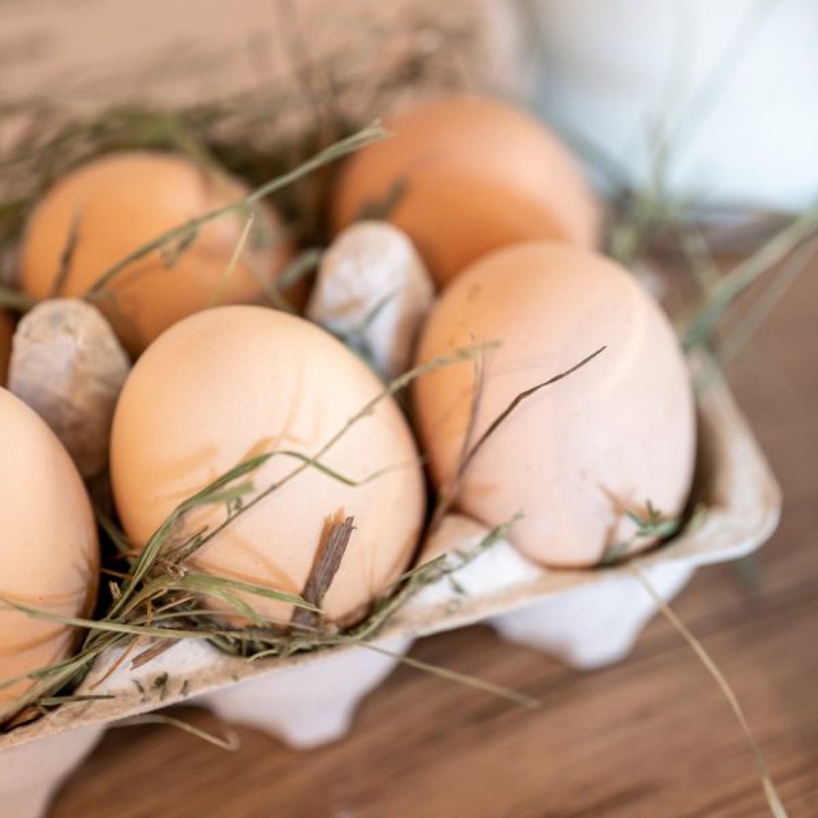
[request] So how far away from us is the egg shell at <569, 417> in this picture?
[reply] about 248 millimeters
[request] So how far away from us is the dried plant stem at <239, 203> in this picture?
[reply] about 261 millimeters
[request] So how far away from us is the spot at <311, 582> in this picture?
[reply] about 239 millimeters
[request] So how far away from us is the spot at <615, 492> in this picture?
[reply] about 254 millimeters
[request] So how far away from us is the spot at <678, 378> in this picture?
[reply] about 259 millimeters
